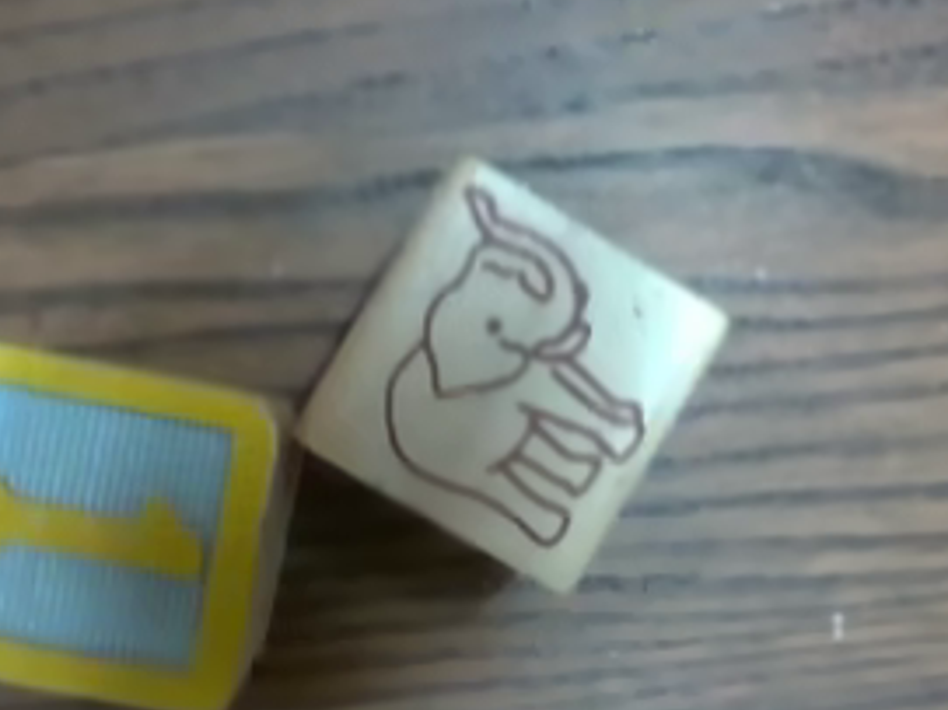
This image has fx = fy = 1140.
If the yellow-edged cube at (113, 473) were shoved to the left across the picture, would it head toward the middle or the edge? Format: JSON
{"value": "the edge"}
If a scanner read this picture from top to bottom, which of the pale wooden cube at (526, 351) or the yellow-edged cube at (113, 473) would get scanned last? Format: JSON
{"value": "the yellow-edged cube"}
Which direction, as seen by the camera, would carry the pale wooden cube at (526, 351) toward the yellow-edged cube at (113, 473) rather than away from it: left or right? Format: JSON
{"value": "left"}
